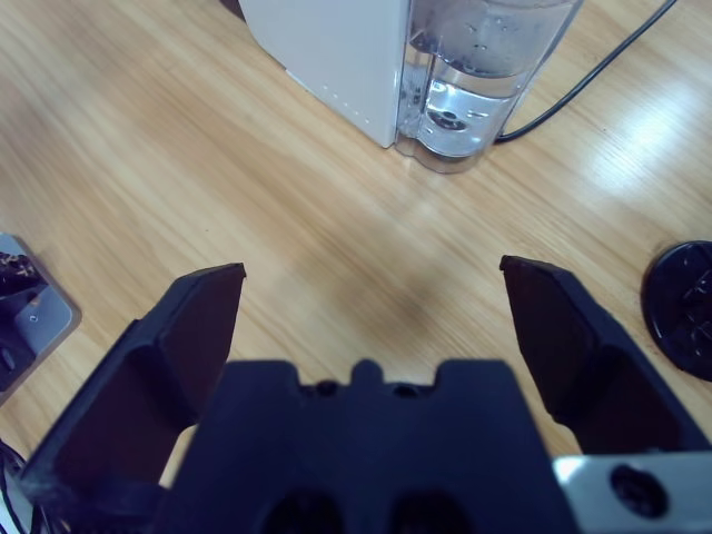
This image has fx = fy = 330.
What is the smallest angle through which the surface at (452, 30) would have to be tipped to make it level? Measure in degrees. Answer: 85
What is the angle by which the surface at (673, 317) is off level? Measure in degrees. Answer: 6
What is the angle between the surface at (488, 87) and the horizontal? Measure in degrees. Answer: 84
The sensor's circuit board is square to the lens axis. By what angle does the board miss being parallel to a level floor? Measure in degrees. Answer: 15
